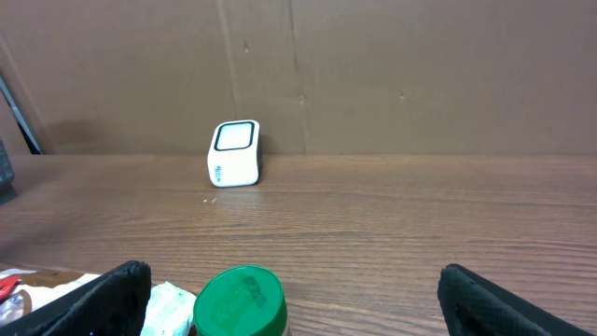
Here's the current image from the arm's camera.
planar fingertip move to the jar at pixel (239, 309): left 4.0 cm, down 10.8 cm
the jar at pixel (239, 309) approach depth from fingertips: 7.9 cm
